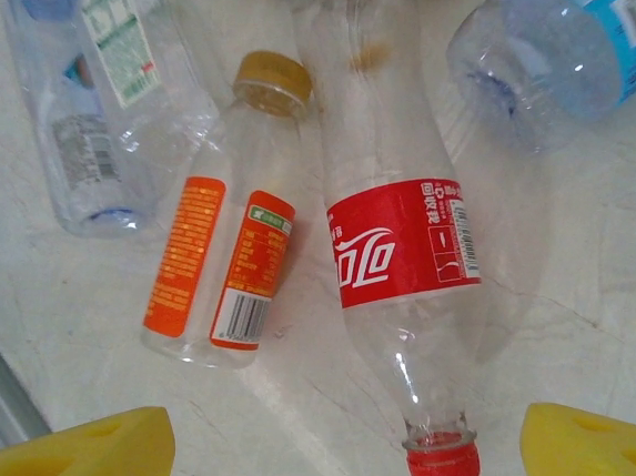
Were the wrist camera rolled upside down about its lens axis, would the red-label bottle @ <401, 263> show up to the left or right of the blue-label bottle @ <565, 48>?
Right

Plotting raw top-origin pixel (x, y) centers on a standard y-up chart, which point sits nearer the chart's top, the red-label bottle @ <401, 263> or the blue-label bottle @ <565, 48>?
The red-label bottle

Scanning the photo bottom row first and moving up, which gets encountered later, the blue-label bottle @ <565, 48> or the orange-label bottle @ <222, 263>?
The blue-label bottle

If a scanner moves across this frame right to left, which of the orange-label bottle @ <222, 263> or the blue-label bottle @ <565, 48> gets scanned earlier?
The blue-label bottle

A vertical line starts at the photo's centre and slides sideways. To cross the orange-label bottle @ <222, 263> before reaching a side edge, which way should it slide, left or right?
Left

